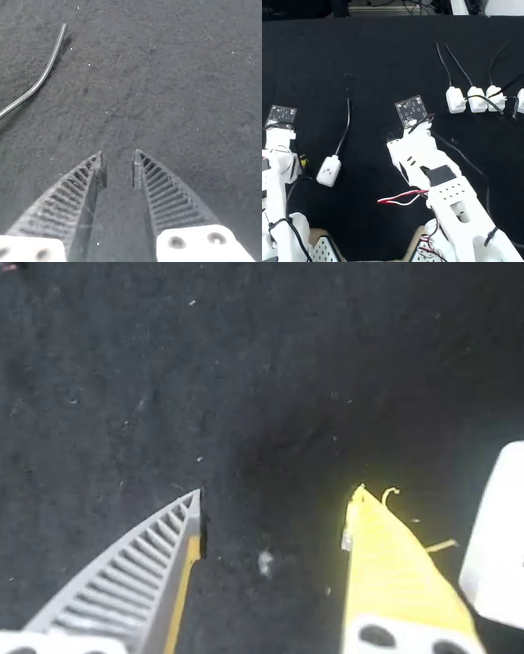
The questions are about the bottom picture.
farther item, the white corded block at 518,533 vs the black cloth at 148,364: black cloth
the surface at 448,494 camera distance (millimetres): 133
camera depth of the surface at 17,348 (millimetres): 146
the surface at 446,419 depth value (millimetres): 131
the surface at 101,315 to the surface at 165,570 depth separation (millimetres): 45
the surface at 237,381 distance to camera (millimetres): 137
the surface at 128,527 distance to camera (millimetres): 148
